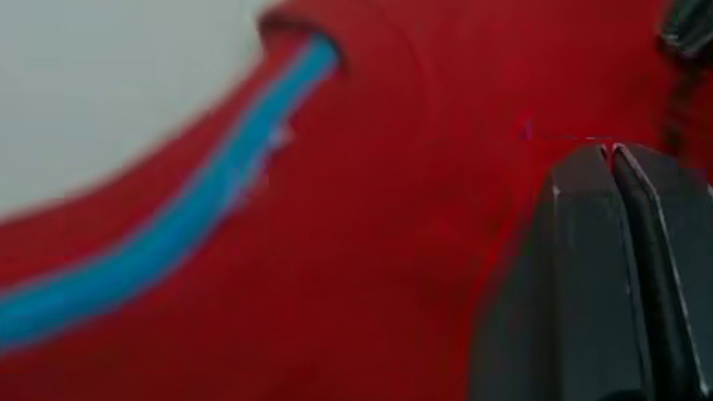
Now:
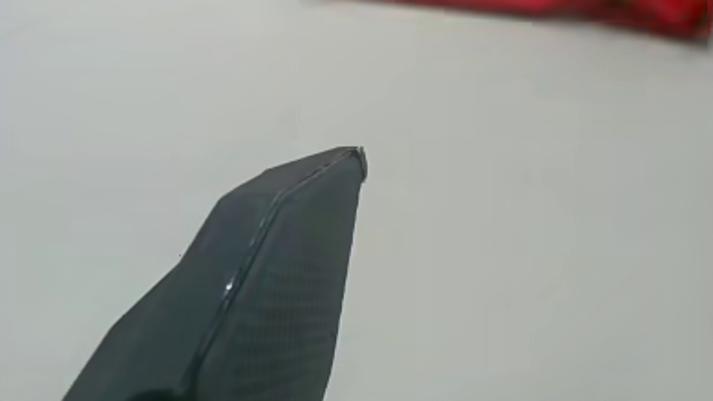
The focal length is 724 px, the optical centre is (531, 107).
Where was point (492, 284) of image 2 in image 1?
hidden
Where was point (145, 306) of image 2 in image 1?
on the gripper
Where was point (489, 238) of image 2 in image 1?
hidden
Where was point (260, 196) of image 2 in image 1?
on the gripper
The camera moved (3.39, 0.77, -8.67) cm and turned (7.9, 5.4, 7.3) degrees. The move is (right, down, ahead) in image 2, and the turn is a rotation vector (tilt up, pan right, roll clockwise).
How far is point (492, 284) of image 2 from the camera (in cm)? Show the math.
Same point in image 1: hidden, so can't triangulate
Depth: about 21.4 cm
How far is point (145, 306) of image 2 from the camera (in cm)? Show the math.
Same point in image 1: it moves with the camera, so can't triangulate
Depth: about 6.2 cm
